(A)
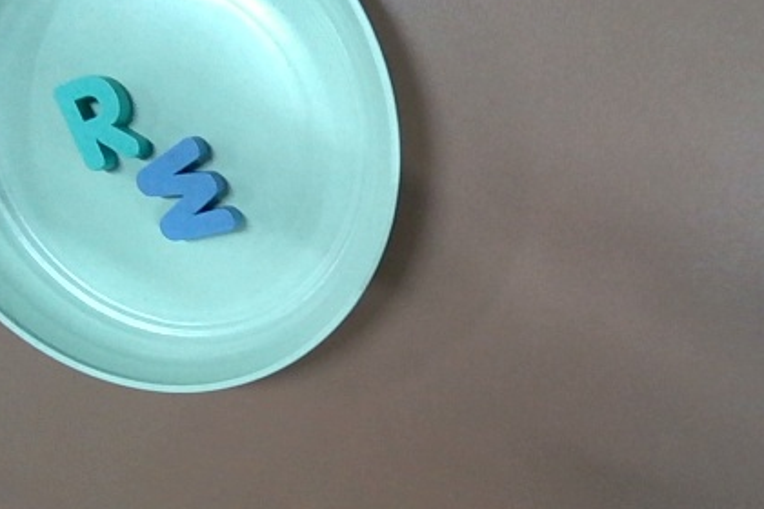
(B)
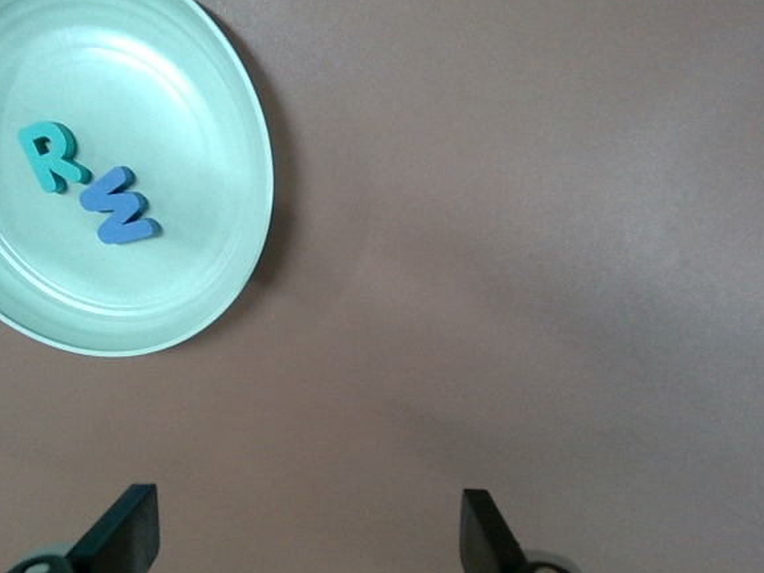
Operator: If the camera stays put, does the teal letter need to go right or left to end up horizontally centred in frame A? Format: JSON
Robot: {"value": "right"}
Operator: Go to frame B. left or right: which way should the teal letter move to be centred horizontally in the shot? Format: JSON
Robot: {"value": "right"}
